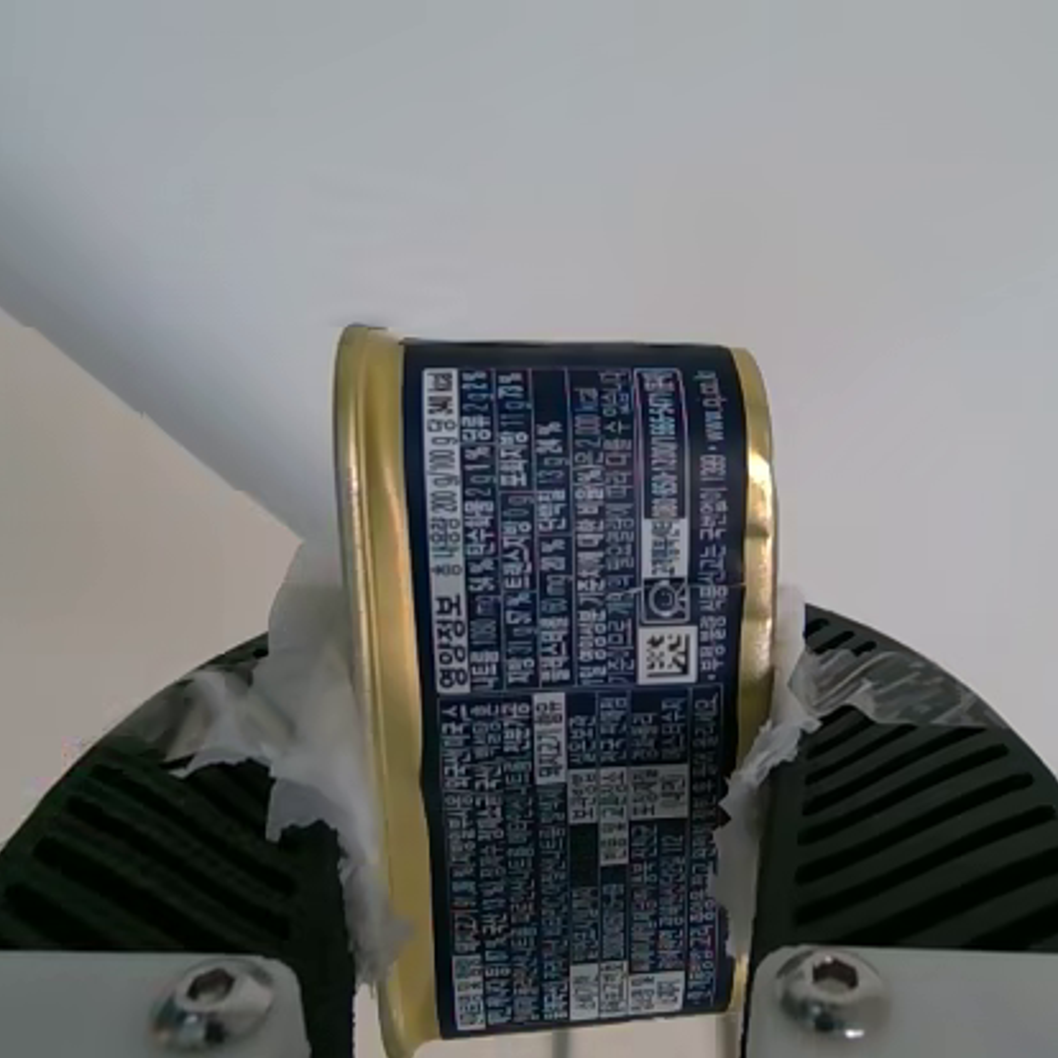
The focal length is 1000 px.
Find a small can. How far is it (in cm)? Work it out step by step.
Position in the image: (558, 509)
Edges: (548, 346), (583, 1022)
Size in pixels = sqrt((583 - 548)^2 + (1022 - 346)^2) = 677 px
Actual size: about 7.8 cm
Depth = focal length * actual size / size in pixels = 1000 * 7.8 / 677 = 11.5 cm
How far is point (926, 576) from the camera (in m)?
0.765
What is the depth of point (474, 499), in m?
0.104
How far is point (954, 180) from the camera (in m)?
0.540
